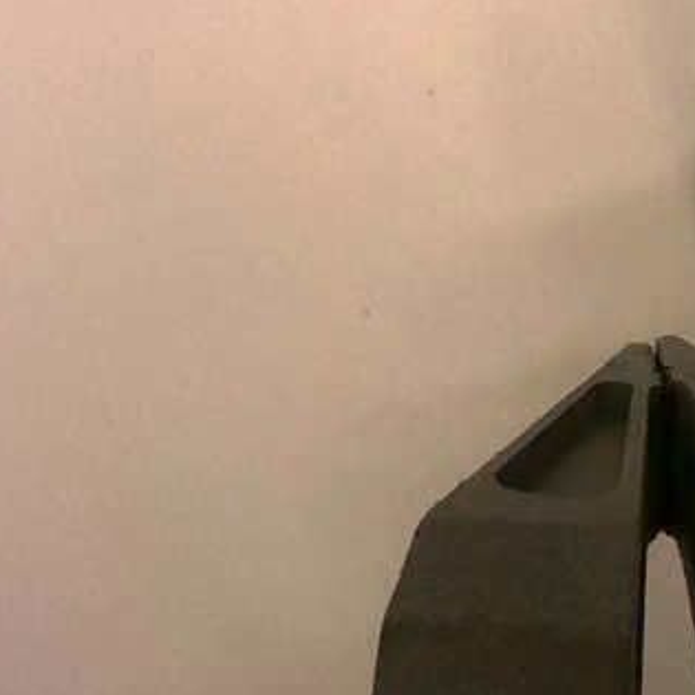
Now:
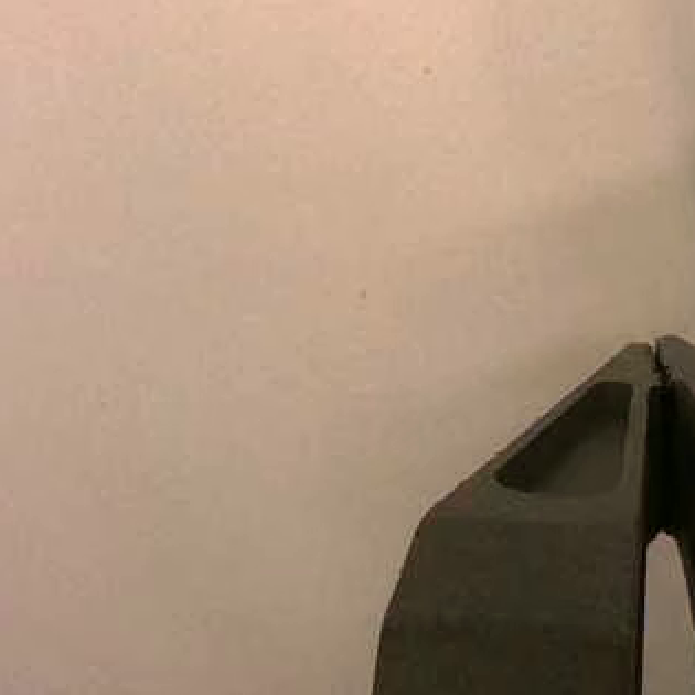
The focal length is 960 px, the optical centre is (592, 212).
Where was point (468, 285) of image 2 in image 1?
[470, 302]
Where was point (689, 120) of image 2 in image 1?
[688, 141]
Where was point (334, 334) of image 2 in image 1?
[337, 349]
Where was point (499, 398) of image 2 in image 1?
[500, 413]
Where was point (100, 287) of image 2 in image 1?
[106, 302]
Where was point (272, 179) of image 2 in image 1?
[277, 196]
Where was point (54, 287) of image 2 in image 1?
[60, 302]
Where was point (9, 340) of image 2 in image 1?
[16, 354]
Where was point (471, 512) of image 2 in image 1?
on the gripper
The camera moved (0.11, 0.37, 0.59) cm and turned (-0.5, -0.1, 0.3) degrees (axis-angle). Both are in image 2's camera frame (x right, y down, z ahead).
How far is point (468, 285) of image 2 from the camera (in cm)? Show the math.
Same point in image 1: (470, 302)
Lens distortion: small
With the camera's turn undone = (470, 302) rotated by (0.5, 0.1, -0.3) degrees = (472, 294)
Disparity in y = 294 - 285 = 9 px, too small to triangulate
Estimated depth ≈ 38.6 cm
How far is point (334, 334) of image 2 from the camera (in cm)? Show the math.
Same point in image 1: (337, 349)
Lens distortion: small
With the camera's turn undone = (337, 349) rotated by (0.5, 0.1, -0.3) degrees = (340, 342)
Disparity in y = 342 - 334 = 8 px, too small to triangulate
Estimated depth ≈ 38.7 cm
